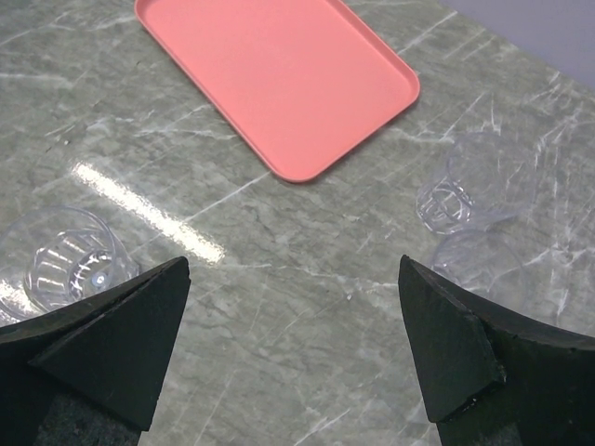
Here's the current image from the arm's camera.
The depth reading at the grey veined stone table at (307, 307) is 35.4 centimeters.
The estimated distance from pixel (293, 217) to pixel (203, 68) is 20.6 centimeters.
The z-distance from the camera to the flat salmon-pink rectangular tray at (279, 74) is 42.9 centimeters.
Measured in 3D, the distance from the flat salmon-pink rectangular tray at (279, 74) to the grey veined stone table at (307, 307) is 26.8 centimeters.
